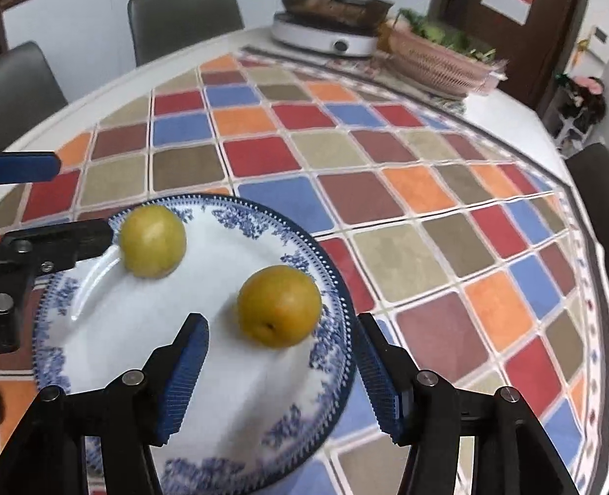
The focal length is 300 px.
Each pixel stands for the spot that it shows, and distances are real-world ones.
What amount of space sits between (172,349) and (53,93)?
0.820m

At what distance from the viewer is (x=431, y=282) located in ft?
0.762

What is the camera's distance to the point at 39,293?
16.6 centimetres

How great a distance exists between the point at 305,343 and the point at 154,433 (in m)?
0.128

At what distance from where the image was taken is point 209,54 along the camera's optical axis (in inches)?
18.98

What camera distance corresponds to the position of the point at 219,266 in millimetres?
207

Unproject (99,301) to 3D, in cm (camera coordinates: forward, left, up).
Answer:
(17.2, 14.1, -3.9)

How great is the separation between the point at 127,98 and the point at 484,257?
19.71 inches

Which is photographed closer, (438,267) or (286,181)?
(438,267)

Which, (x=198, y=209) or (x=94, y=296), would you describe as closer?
(x=94, y=296)

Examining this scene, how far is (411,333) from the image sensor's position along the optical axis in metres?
0.203

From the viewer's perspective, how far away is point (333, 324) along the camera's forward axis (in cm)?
18.5

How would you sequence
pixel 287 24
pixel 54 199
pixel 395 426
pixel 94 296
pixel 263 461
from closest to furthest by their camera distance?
1. pixel 395 426
2. pixel 263 461
3. pixel 94 296
4. pixel 54 199
5. pixel 287 24

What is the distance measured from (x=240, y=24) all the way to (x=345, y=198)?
0.808m

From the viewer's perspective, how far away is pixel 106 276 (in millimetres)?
184

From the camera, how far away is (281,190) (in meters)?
0.269

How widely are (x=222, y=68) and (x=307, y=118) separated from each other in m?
0.218

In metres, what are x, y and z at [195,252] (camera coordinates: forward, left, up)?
(0.210, 0.079, -0.004)

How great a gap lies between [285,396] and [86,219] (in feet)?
0.723

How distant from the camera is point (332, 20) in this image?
48.5 centimetres

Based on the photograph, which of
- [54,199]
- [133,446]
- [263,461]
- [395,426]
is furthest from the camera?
[54,199]

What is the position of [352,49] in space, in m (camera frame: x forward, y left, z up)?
(0.515, -0.105, 0.398)

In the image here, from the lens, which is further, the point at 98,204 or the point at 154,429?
the point at 98,204
